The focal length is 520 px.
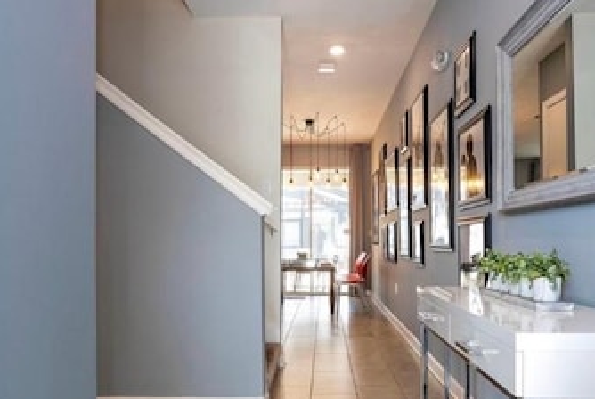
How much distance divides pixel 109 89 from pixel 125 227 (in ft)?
2.59

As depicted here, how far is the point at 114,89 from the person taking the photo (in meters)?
3.10

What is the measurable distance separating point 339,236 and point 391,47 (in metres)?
5.95

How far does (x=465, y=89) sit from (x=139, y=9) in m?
2.53

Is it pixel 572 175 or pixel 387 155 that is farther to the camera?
pixel 387 155

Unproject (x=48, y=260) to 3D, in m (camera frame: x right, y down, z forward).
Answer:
(-0.75, 0.19, 1.59)

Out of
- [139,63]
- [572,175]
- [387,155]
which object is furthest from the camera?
[387,155]

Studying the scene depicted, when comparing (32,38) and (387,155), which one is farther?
(387,155)

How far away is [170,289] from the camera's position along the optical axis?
3.01 m

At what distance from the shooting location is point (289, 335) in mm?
5579

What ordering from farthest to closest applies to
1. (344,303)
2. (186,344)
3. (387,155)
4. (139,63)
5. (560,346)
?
(344,303) > (387,155) > (139,63) > (186,344) > (560,346)

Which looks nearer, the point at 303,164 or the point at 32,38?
the point at 32,38

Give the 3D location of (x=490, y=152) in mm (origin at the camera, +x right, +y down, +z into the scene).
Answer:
(960, -226, 2591)

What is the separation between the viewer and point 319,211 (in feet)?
34.8

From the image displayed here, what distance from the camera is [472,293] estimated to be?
2083 millimetres

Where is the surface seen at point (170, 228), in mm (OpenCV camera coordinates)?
(-736, 180, 3058)

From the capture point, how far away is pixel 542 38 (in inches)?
78.4

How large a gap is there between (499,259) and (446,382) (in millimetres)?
742

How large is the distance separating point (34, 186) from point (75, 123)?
1.11 ft

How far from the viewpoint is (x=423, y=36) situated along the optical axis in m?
4.45

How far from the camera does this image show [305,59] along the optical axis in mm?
5298

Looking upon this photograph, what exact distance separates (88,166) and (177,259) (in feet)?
4.12

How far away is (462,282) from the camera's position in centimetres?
289
